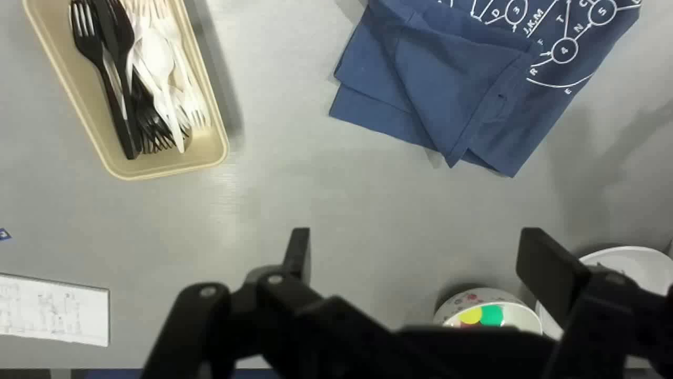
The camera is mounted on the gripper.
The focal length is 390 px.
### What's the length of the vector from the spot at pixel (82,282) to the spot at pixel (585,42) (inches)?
Approx. 30in.

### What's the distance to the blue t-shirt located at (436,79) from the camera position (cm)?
Approx. 46cm.

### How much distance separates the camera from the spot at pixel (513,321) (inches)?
Approx. 25in.

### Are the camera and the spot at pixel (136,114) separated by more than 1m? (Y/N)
N.

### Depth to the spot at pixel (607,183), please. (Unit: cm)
Approx. 57cm.

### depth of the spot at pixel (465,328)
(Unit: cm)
Approx. 10cm.

